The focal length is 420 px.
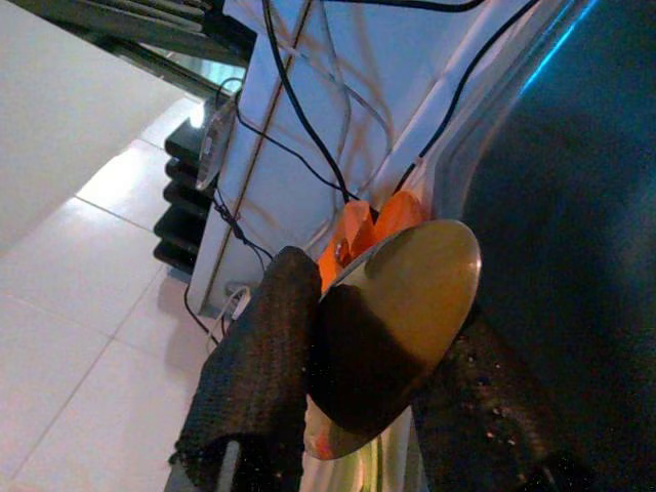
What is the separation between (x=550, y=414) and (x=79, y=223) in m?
1.020

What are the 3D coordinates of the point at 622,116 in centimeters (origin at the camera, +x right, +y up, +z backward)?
(22.7, 9.8, -31.3)

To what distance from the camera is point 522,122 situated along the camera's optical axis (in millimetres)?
332

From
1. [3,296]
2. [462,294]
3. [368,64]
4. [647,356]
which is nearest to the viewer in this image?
[462,294]

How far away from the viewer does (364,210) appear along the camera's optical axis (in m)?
0.397

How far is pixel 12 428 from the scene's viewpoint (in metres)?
0.674

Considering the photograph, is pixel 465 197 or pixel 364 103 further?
pixel 364 103

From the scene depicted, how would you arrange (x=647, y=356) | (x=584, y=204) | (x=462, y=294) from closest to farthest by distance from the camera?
(x=462, y=294) < (x=647, y=356) < (x=584, y=204)

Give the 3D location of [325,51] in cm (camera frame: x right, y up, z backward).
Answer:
(-0.2, 19.5, -41.7)

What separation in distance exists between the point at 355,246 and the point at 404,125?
0.191 metres

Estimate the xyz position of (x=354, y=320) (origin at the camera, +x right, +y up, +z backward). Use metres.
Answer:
(0.005, -0.015, -0.081)

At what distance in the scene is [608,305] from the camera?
1.015 ft

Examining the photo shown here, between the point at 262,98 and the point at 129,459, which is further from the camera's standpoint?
the point at 129,459

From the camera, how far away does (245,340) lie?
0.216 feet

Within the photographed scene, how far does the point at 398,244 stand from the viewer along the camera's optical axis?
0.082 metres

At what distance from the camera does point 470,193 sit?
342 millimetres

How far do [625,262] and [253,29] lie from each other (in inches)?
17.50

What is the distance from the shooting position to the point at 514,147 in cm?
33.7

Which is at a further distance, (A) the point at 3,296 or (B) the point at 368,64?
(A) the point at 3,296

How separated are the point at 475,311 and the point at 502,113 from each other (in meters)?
0.312

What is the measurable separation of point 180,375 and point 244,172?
461mm

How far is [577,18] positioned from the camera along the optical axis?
0.947ft

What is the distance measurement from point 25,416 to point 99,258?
31.7cm
